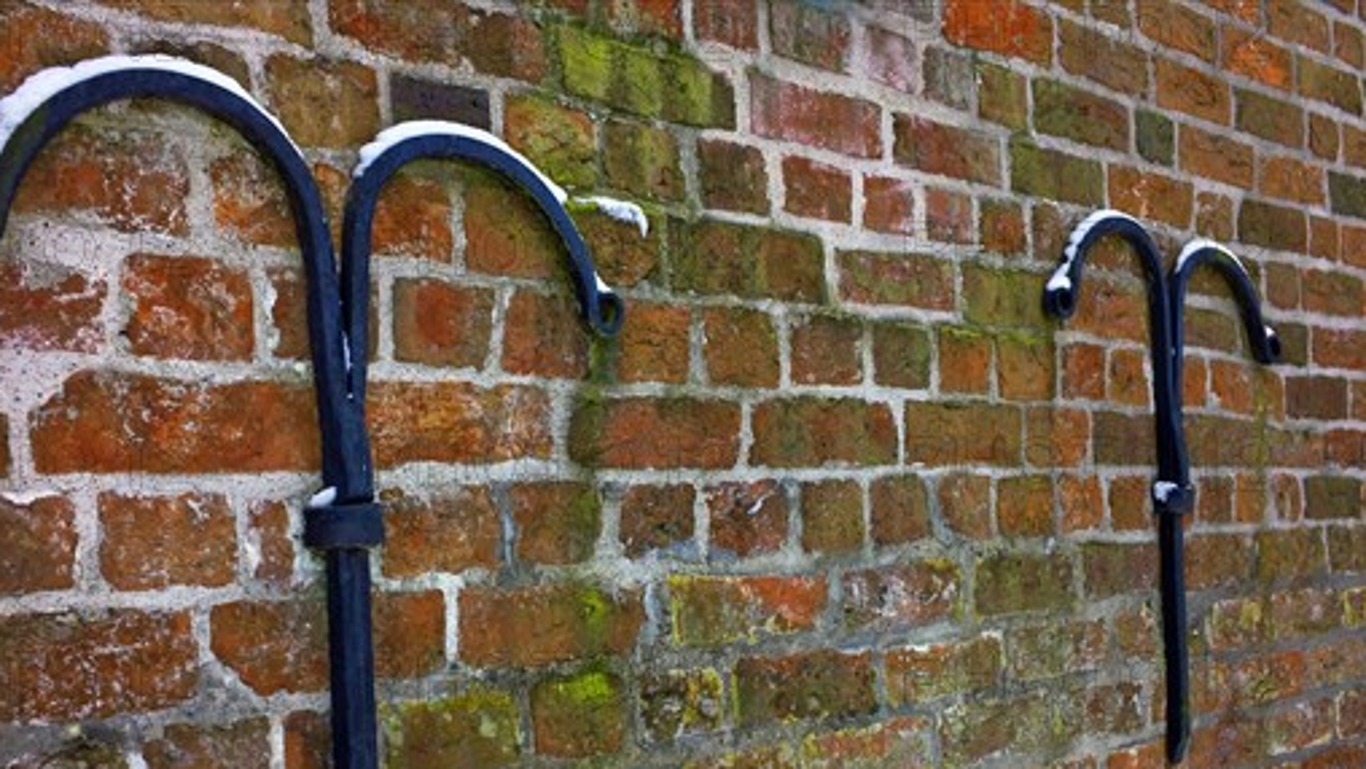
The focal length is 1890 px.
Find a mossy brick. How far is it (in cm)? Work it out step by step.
Location: (641, 79)
Edge pixels: (552, 47), (735, 111)
Span in pixels = sqrt((735 - 552)**2 + (111 - 47)**2) = 194 px
Real span ~ 15.1 cm
Depth = focal length * real span / span in pixels = 1890 * 15.1 / 194 = 147.1 cm
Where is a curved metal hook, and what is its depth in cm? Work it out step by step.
Location: (162, 84)
Edge pixels: (1, 106), (334, 294)
Span in pixels = sqrt((334 - 1)**2 + (294 - 106)**2) = 382 px
Real span ~ 23.7 cm
Depth = focal length * real span / span in pixels = 1890 * 23.7 / 382 = 117.3 cm
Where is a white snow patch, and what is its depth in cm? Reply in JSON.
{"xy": [49, 87], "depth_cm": 116.8}
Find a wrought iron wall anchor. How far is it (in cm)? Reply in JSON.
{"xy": [334, 356], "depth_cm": 127.4}
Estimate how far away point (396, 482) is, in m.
1.328
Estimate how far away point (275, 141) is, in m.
1.253
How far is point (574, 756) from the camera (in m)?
1.417
